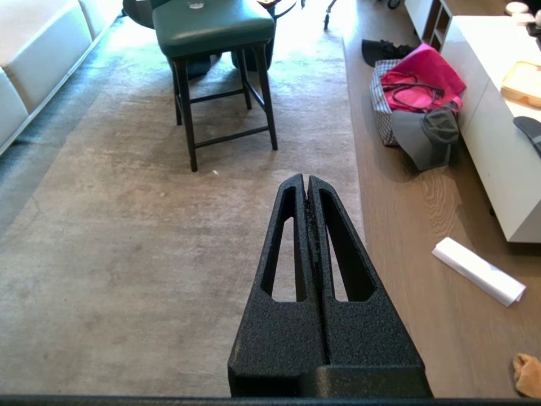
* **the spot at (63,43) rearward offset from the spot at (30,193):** 0.32m
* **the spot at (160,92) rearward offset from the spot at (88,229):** 0.64m
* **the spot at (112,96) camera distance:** 2.08m
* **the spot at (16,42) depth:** 1.68m
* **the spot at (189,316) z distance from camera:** 1.21m
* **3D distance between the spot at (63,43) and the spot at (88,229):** 1.10m
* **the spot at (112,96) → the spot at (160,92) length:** 0.27m
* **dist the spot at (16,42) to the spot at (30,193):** 0.70m
